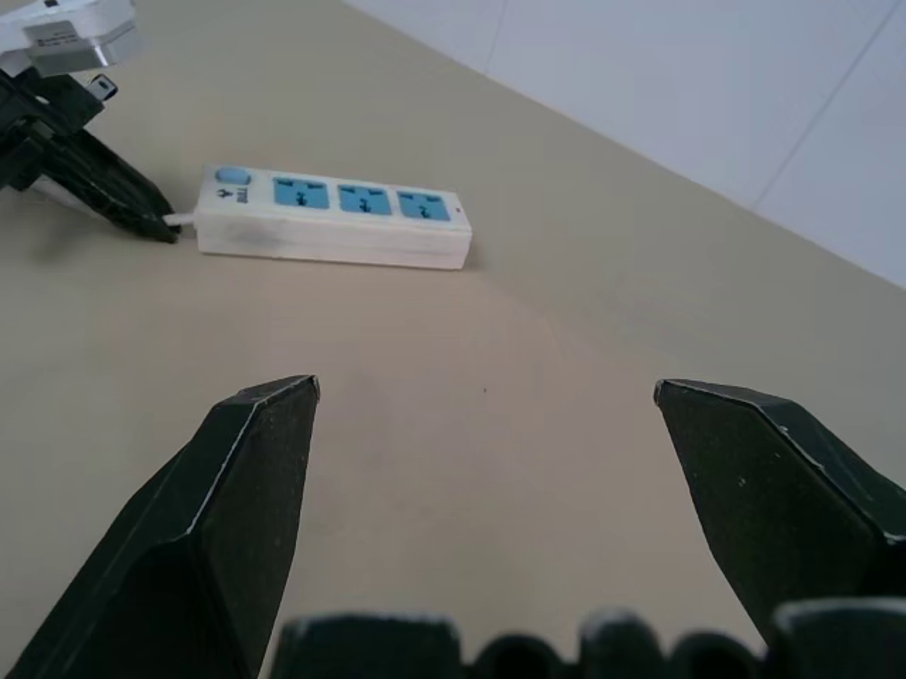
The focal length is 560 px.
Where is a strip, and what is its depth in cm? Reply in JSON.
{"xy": [331, 218], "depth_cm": 34.4}
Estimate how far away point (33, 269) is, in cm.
30.0
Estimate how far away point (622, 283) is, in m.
0.444
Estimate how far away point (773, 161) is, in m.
0.587
